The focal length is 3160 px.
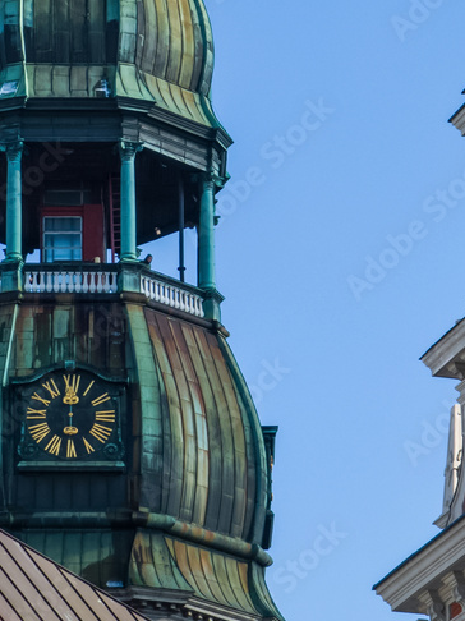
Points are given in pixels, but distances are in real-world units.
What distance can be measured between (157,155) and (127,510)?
361 inches

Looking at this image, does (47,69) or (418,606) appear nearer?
(418,606)

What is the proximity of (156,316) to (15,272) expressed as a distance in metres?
3.70

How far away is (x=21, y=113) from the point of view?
77791 mm

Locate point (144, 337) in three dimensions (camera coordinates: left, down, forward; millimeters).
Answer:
(2154, 676, 77775)

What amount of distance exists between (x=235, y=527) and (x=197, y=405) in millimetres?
3138

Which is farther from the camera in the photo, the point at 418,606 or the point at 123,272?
the point at 123,272

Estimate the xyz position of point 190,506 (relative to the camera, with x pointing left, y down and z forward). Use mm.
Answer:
(1014, 4779, 77172)

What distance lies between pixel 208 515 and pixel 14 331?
21.5 feet

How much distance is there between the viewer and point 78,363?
76.8 metres

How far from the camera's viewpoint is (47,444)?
76484 mm

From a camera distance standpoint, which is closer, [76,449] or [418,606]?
[418,606]

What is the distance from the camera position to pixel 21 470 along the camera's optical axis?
249ft

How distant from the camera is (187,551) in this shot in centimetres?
7657

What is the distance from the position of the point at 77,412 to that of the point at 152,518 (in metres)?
3.38

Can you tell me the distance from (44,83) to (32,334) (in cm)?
640

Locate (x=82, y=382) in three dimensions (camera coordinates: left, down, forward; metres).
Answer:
(3.65, 1.75, 76.77)

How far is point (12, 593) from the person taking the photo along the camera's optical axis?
48.0 meters

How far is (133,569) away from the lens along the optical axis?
7474cm

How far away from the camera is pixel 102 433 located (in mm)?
76695

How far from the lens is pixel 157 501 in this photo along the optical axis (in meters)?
76.5
